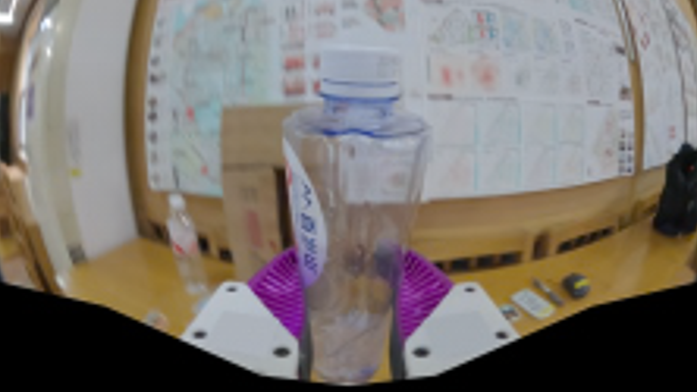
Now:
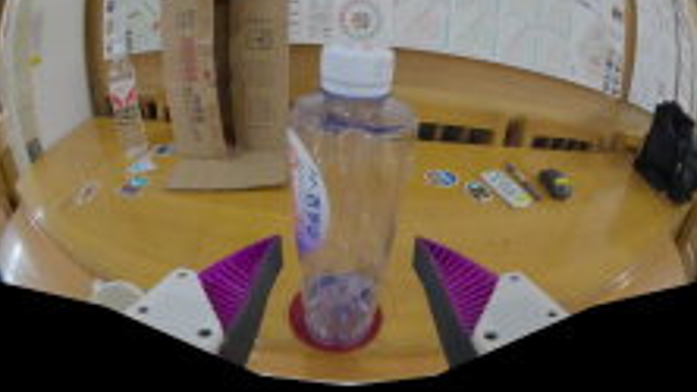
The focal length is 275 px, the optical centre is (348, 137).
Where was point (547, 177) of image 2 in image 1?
[569, 282]
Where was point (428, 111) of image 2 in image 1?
[462, 246]
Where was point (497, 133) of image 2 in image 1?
[525, 250]
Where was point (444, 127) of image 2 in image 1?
[477, 258]
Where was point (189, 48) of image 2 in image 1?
[255, 220]
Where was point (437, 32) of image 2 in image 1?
[468, 179]
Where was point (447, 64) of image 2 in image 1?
[478, 203]
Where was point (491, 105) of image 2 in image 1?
[519, 229]
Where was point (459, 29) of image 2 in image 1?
[487, 171]
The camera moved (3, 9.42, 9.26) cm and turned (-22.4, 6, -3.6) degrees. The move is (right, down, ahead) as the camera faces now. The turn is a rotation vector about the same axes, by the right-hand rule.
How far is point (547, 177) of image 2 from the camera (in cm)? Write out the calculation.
Match in image 1: (569, 282)
Lens distortion: too large to triangulate
Depth by eye ≈ 43.2 cm
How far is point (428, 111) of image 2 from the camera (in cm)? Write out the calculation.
Match in image 1: (462, 246)
Lens distortion: too large to triangulate
Depth by eye ≈ 60.6 cm
